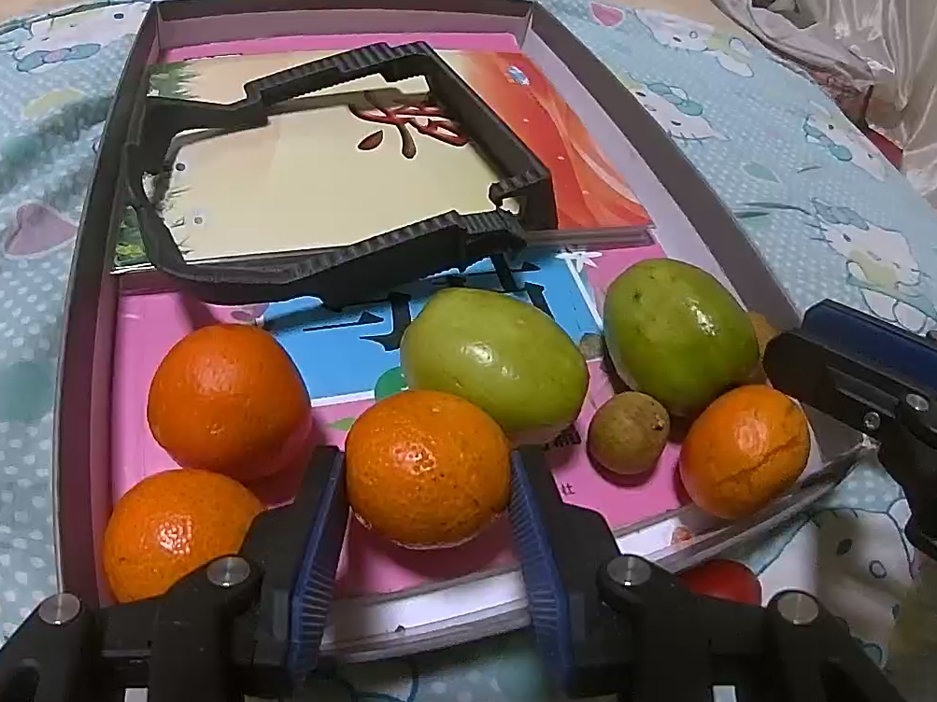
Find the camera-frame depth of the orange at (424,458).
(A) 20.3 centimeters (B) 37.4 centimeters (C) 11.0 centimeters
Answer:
(C)
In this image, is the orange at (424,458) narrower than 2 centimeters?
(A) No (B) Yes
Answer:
(A)
